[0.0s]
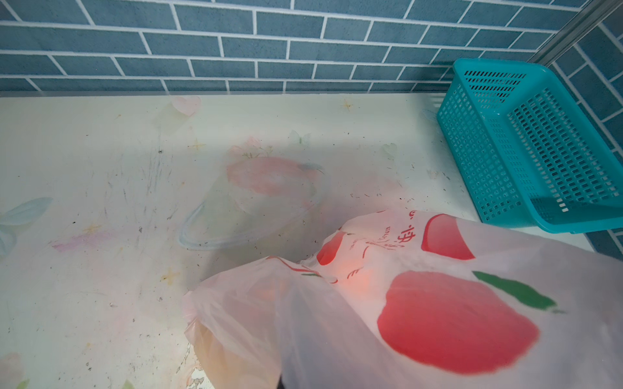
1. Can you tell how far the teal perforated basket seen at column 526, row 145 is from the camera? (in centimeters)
51.9 cm.
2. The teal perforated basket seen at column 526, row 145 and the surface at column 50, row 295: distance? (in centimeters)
93.3 cm.
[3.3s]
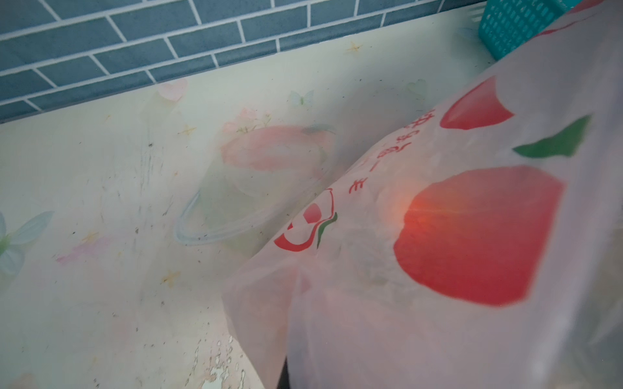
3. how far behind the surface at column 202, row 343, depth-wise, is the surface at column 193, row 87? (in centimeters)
13.1 cm.
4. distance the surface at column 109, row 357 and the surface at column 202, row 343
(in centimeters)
11.1 cm.
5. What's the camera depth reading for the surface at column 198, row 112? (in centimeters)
37.1 cm.
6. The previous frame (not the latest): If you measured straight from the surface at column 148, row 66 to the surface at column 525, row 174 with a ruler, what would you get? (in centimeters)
82.4 cm.
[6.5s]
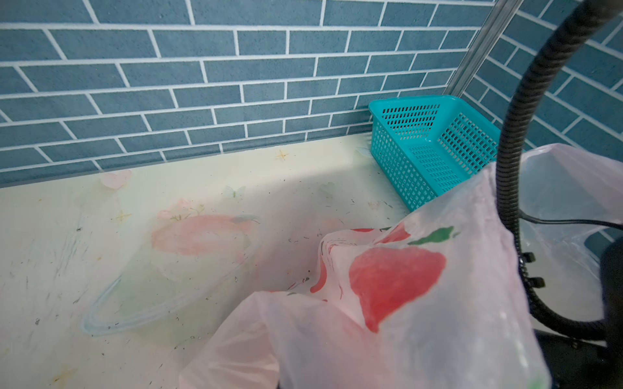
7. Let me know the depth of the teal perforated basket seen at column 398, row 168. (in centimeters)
45.2 cm.
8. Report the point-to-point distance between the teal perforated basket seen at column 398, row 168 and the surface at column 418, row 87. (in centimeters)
28.2 cm.
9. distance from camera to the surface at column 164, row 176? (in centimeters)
44.3 cm.
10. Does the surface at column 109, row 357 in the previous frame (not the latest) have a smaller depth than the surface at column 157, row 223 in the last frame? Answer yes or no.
Yes.
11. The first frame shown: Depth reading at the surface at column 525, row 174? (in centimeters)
50.3 cm.
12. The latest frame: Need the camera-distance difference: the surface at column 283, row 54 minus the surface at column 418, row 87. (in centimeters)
-16.8 cm.
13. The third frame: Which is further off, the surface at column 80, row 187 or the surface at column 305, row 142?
The surface at column 305, row 142.
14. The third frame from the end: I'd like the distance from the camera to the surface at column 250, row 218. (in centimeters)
36.8 cm.
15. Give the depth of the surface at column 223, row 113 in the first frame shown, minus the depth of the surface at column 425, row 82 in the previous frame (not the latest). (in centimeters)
6.7 cm.
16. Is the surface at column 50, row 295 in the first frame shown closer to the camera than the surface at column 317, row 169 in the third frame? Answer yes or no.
Yes.
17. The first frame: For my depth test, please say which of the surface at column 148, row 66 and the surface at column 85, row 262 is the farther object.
The surface at column 148, row 66.
